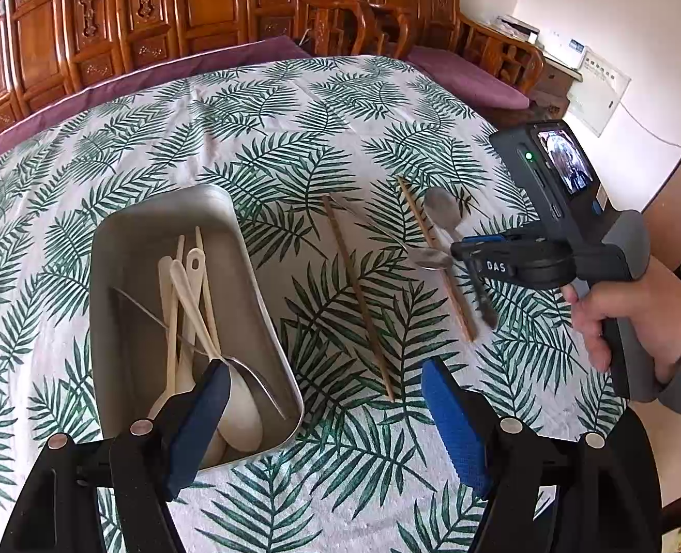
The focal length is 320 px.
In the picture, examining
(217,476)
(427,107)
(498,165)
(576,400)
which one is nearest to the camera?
(217,476)

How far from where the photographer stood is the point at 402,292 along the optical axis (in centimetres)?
27.3

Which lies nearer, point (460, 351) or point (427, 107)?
point (460, 351)

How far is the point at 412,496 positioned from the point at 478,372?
11.3 centimetres

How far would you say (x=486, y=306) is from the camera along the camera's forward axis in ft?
0.904

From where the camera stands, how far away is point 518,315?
275 mm

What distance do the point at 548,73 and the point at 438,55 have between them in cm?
58.0

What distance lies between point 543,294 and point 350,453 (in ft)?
0.843

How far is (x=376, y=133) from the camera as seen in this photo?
1.355 feet

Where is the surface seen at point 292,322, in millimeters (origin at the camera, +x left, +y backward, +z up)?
(37, -244, -36)

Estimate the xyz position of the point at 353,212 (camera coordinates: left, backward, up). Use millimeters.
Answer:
(-14, -318, 65)

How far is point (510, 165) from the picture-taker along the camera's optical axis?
171 mm

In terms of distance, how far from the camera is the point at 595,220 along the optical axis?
14.4 centimetres

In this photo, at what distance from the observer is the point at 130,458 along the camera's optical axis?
5.7 cm

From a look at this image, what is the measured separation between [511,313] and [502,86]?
1.166 metres

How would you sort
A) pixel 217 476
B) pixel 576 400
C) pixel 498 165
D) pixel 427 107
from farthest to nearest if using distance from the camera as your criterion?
pixel 427 107, pixel 498 165, pixel 576 400, pixel 217 476

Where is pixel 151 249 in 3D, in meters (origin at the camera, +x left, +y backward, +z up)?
(0.172, -0.254, 0.025)

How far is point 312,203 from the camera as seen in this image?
31.9 centimetres

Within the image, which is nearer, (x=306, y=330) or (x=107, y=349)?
(x=107, y=349)

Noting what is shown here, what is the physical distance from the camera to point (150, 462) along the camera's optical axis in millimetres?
61

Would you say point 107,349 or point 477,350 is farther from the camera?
point 477,350

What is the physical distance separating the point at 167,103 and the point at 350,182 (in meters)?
0.368

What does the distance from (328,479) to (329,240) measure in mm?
203
